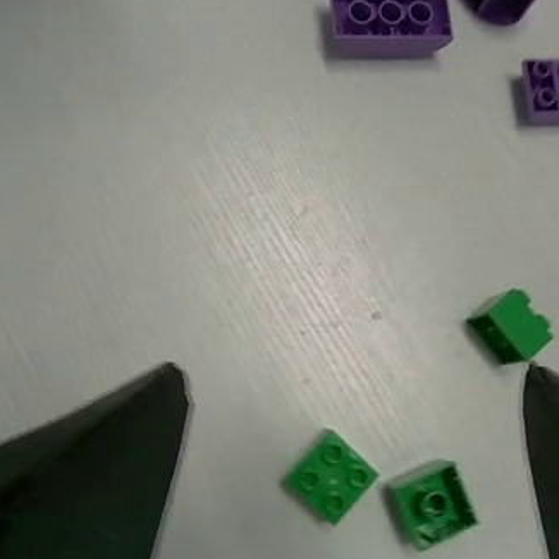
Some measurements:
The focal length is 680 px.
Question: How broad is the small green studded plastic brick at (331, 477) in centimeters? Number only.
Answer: 3.1

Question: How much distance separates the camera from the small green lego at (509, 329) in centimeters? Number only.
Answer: 32.8

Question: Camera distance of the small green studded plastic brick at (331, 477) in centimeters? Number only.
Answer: 31.0

